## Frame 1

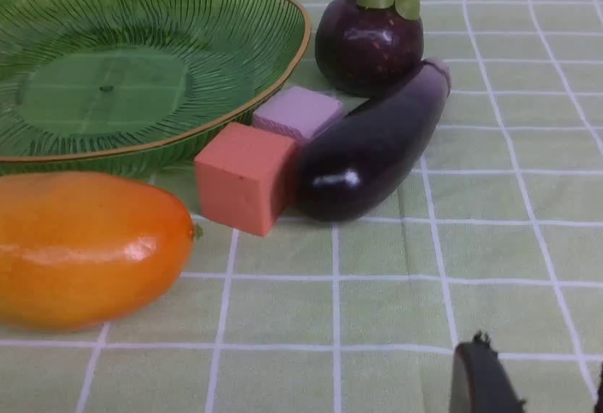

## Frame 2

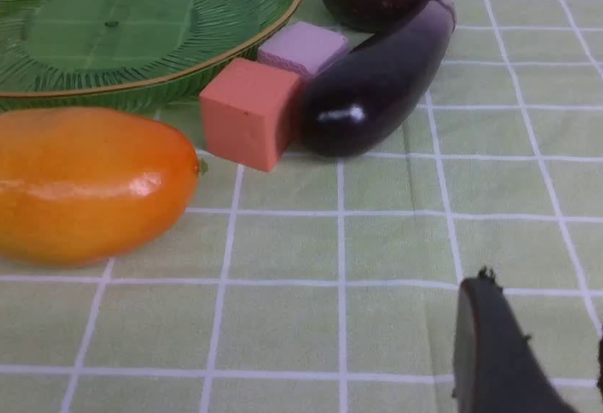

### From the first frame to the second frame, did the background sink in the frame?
no

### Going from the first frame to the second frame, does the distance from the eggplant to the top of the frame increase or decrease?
decrease

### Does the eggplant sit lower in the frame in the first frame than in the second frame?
yes

